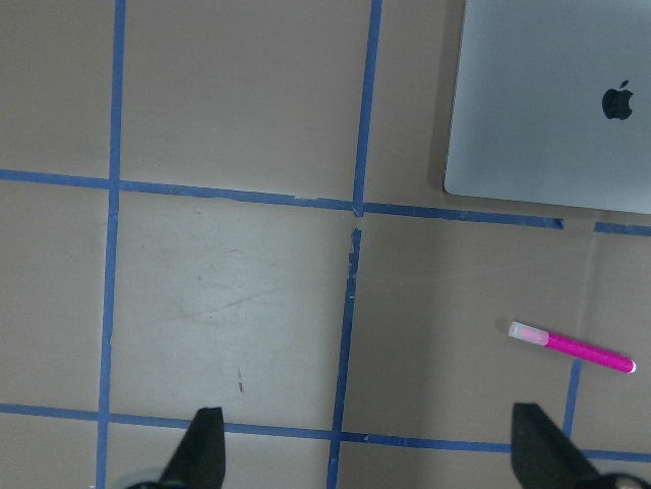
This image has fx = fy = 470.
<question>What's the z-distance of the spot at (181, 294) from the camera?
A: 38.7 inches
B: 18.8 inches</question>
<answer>B</answer>
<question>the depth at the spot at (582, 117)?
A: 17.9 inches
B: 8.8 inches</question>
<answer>A</answer>
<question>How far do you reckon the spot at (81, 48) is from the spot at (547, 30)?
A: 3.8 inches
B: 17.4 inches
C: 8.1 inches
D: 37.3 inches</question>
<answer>B</answer>
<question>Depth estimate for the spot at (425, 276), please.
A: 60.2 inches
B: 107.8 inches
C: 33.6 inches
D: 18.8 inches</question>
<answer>D</answer>
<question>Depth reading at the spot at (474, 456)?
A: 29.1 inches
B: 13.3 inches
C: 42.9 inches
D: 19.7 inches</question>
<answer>D</answer>
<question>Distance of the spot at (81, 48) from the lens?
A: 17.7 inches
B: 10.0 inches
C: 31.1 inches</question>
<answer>A</answer>
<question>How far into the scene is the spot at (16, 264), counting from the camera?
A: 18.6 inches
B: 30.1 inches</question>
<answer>A</answer>
